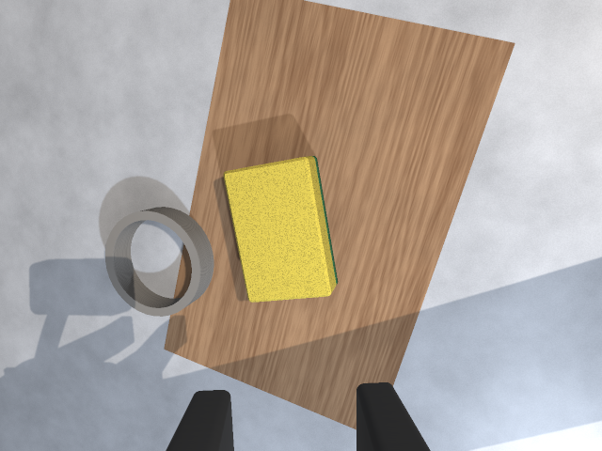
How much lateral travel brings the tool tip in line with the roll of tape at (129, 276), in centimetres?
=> Left by 14.2 centimetres.
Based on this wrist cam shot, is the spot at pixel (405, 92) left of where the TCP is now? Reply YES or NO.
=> NO.
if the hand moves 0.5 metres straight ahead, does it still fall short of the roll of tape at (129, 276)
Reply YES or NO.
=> NO.
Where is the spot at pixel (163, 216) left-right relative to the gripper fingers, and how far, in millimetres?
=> Left by 101 millimetres.
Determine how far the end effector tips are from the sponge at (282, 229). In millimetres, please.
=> 217 millimetres.
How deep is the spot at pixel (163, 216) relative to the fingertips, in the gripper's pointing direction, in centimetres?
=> 25.3 centimetres.
